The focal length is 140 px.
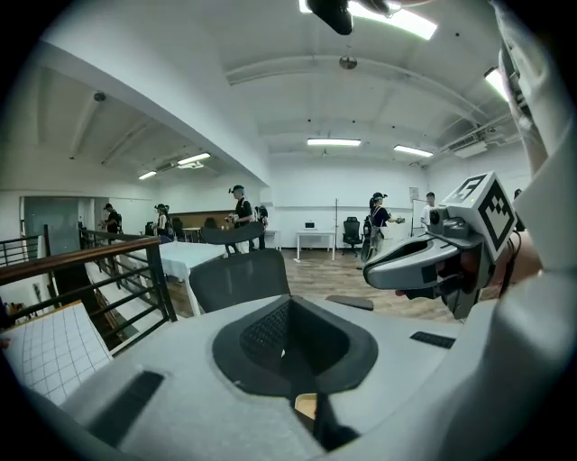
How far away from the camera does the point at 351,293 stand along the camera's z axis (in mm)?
1864

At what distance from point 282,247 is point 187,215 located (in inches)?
158.76

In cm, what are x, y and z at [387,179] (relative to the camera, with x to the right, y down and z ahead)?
(335.5, -168.8, 388.0)

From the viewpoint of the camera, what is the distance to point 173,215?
4.87 metres

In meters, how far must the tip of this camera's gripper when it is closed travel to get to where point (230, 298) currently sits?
0.58

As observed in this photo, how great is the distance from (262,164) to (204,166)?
6.119 ft

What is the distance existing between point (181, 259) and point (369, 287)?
264.8cm

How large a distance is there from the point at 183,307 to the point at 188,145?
165.42 inches

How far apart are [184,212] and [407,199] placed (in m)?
8.47

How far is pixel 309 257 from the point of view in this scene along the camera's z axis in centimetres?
368.0

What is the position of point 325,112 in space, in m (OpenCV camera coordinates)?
(0.839, -2.583, 2.423)

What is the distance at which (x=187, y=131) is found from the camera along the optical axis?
1.13 m

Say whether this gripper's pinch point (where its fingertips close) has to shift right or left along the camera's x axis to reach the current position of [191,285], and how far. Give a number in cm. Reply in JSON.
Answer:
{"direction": "left", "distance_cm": 39.1}

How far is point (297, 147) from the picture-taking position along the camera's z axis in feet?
12.34

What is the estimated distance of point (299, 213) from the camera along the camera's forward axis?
4.40 meters

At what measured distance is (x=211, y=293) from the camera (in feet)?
1.64

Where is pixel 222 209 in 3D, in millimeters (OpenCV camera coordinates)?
(-2373, -725, 4631)

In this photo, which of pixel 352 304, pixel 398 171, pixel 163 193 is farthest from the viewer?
pixel 163 193

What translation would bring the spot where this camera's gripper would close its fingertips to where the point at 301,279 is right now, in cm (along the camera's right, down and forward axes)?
(24.1, 87.1, 230.2)

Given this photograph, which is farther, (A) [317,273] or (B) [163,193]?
(B) [163,193]

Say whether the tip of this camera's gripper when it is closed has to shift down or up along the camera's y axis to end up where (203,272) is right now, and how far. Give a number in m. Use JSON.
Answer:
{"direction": "down", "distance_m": 0.131}

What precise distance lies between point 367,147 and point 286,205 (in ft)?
10.34

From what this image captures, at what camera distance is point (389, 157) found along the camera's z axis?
367.5 centimetres

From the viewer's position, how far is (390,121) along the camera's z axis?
7.492 ft

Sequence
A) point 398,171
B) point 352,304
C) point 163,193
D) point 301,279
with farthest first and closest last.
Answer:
point 163,193 > point 398,171 > point 301,279 > point 352,304

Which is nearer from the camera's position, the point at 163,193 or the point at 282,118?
the point at 282,118

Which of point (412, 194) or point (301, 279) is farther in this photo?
point (412, 194)
